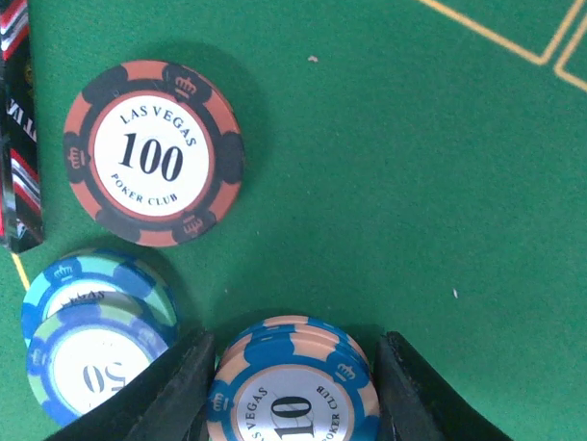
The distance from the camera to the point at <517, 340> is 3.8 in.
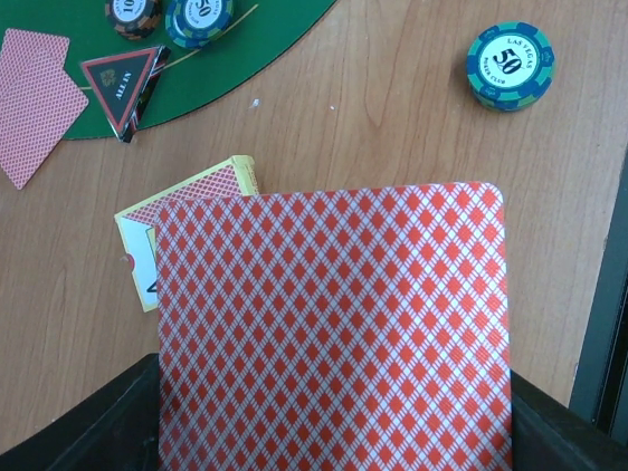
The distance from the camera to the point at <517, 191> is 8.9 in.
